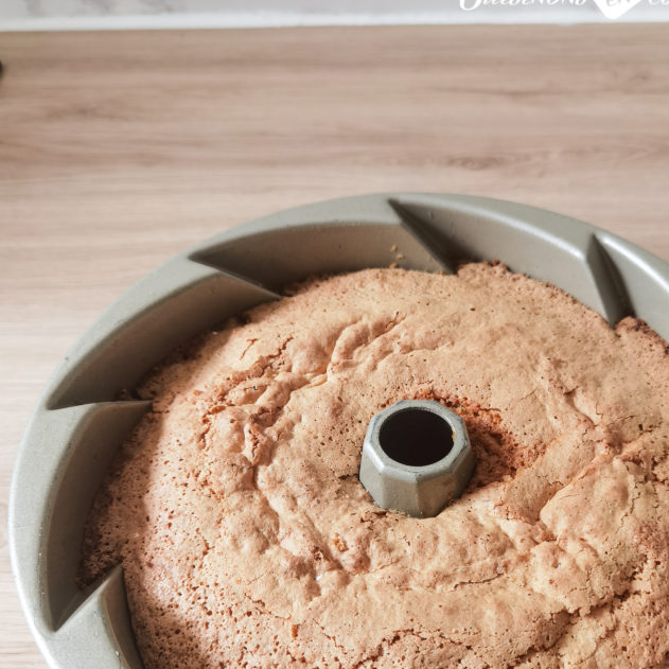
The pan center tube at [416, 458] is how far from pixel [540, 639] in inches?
3.3 inches
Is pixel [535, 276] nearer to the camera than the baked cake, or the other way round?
The baked cake
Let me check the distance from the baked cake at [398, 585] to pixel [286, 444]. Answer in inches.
2.5 inches
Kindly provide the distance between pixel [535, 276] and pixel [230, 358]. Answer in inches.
4.7 inches
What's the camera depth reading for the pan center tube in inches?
20.1 inches
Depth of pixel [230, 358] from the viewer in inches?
20.8 inches
